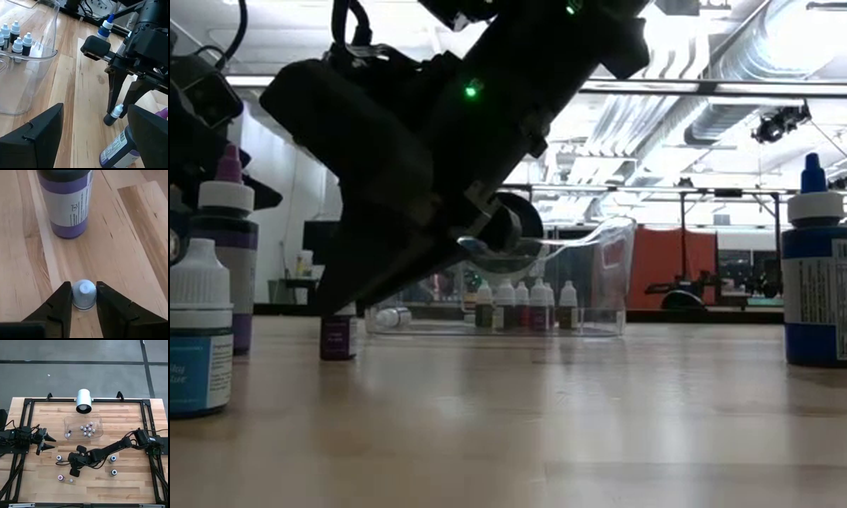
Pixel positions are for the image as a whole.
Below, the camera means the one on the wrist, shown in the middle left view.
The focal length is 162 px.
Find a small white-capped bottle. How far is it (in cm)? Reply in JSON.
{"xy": [84, 293], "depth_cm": 9.0}
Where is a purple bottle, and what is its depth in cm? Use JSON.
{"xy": [66, 200], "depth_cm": 10.2}
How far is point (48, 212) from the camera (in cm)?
12.7
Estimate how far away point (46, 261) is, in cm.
14.5
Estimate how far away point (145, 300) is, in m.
0.131
